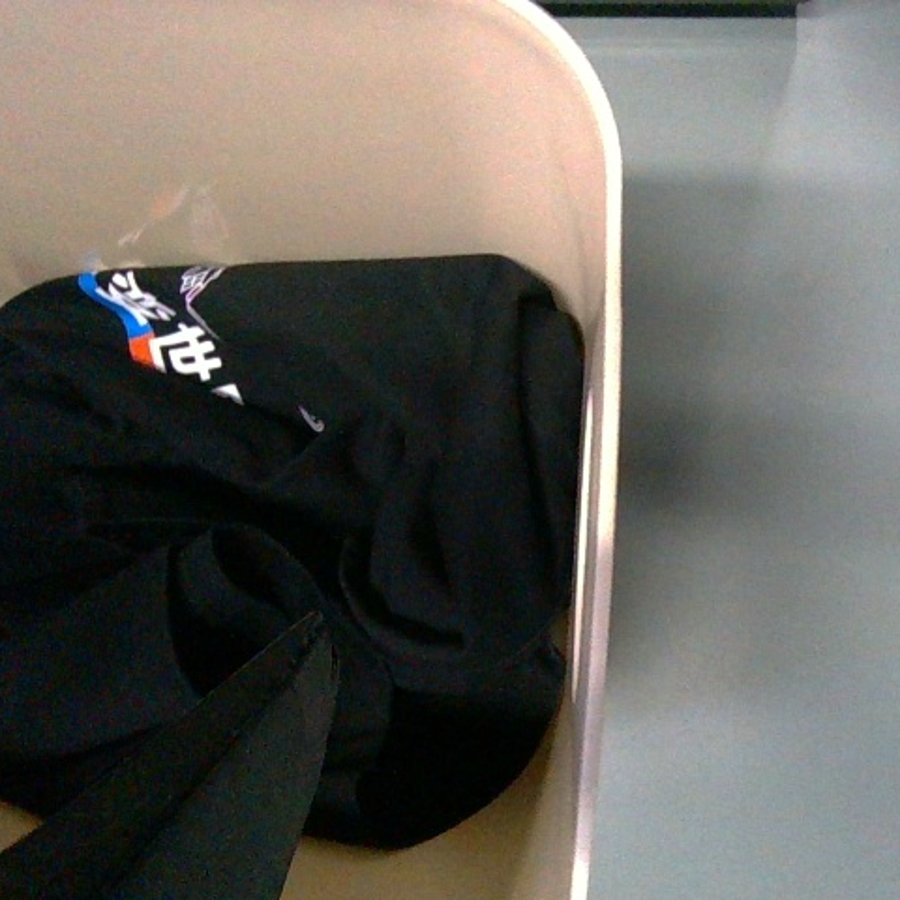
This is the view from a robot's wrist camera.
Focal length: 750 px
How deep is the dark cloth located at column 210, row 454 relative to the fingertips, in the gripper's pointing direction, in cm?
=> 20.0 cm
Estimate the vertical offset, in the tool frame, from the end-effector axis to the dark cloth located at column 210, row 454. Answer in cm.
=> Down 8.8 cm
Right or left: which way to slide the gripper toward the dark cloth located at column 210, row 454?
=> Left
